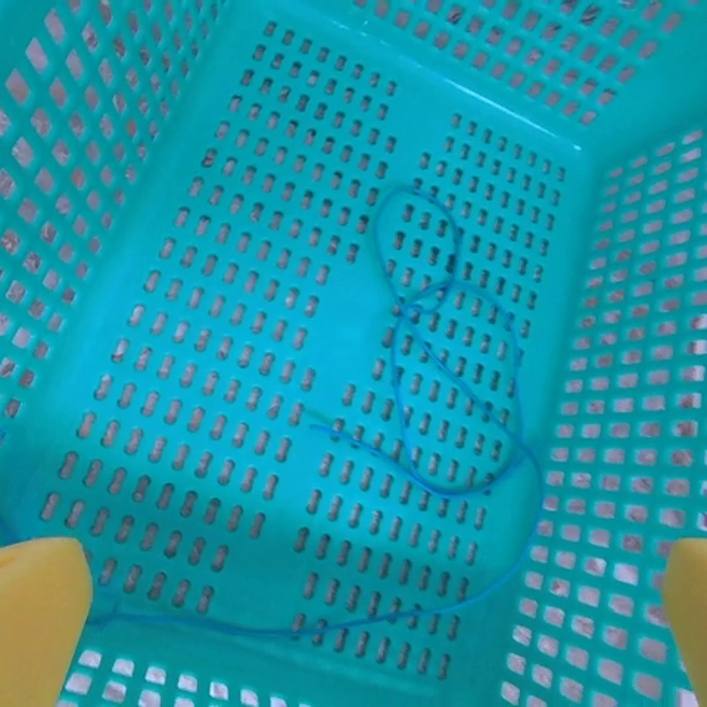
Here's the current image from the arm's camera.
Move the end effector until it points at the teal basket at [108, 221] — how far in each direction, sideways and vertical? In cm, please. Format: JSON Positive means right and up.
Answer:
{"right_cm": -10.0, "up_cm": 2.4}
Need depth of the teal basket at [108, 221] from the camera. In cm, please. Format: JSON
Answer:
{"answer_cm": 21.5}
